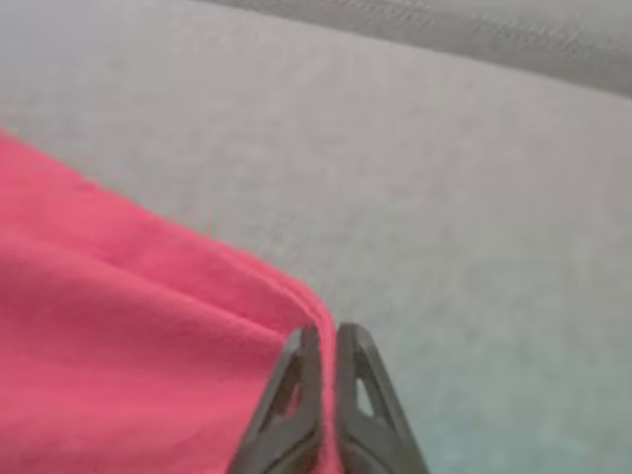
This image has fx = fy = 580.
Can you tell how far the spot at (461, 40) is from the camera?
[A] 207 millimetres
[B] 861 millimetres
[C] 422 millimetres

C

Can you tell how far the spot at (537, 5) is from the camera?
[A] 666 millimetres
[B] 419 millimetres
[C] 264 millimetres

B

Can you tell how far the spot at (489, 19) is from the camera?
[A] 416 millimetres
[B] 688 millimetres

A

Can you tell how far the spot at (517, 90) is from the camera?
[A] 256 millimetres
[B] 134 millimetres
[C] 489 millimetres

A

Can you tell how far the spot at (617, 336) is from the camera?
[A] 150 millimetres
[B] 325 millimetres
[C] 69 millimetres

A

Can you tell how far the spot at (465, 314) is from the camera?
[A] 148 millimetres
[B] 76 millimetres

A

